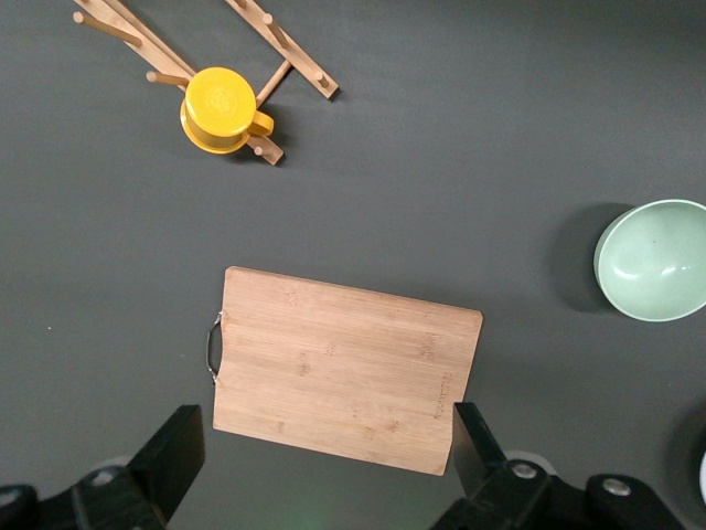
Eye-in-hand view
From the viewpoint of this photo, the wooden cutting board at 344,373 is fifty-six centimetres away.
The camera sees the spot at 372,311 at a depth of fifty-four centimetres.
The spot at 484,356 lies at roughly fifty-five centimetres from the camera.
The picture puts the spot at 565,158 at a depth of forty-nine centimetres.
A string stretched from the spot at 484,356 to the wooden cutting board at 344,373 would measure eighteen centimetres.
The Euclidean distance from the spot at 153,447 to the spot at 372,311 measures forty-three centimetres.
